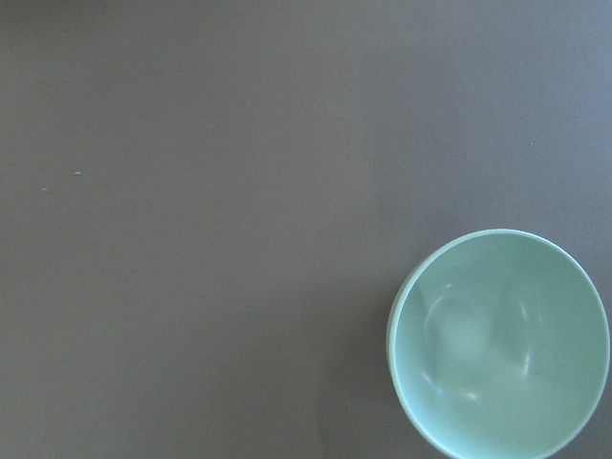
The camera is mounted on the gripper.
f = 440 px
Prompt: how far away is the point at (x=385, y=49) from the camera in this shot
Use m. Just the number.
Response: 0.317

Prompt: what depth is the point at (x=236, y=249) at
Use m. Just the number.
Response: 0.296

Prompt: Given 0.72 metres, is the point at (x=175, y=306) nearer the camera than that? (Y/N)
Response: Y

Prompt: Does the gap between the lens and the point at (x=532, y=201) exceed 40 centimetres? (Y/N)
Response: N

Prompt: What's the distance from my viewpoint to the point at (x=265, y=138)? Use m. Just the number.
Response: 0.302

